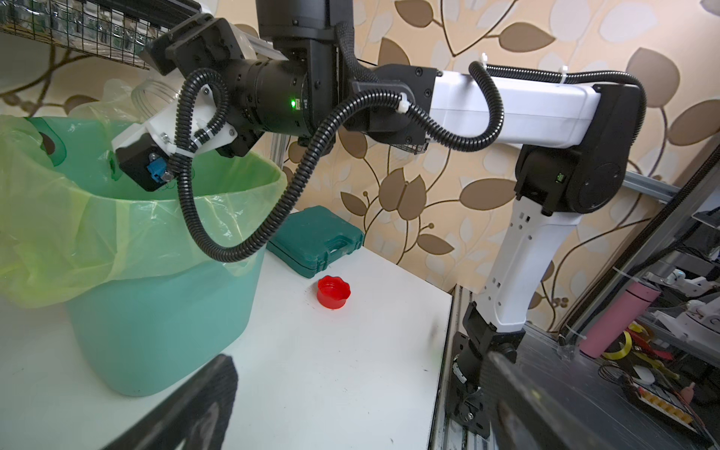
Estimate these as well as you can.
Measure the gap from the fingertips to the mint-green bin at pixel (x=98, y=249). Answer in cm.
22.8 cm

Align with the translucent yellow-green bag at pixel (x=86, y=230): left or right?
left

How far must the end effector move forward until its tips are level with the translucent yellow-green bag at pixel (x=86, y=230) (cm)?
10.5 cm

